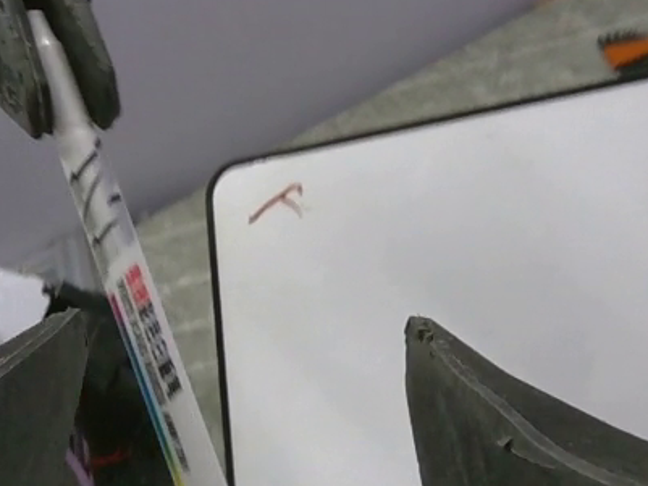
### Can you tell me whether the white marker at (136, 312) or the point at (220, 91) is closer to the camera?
Closer: the white marker at (136, 312)

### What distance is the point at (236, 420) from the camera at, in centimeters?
Around 45.5 centimeters.

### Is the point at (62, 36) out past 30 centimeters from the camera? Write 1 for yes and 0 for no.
0

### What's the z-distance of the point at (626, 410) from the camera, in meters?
Looks like 0.387 meters.

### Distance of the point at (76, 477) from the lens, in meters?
Roughly 0.555 meters from the viewpoint.

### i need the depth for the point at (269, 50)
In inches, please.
I'd estimate 30.2 inches.

